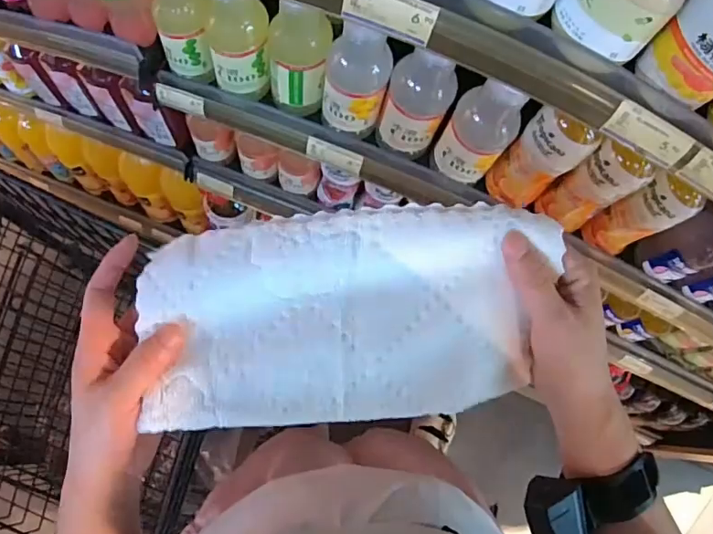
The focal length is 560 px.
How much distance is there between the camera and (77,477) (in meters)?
0.286

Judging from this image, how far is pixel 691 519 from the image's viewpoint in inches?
51.43

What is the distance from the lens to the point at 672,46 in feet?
1.008

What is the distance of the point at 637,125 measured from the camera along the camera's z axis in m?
0.361

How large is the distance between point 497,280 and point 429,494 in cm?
22.7

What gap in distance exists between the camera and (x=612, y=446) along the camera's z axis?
0.302m

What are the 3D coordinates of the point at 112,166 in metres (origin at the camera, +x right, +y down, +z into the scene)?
(-0.466, -0.199, 0.997)

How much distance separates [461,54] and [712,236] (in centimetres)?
33.4

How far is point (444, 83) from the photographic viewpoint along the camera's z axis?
19.75 inches

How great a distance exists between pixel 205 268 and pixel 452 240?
5.52 inches

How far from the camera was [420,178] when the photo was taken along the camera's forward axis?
0.607 metres

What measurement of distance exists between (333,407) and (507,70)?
0.256 m

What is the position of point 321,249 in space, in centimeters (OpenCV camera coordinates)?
(-1.9, -1.0, 31.0)

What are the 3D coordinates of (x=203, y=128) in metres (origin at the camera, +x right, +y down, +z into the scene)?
(-0.213, -0.198, 0.757)

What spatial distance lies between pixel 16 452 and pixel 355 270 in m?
0.565

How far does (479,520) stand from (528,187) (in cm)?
33.1

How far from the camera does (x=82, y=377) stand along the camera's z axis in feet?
0.947

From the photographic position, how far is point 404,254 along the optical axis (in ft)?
1.024
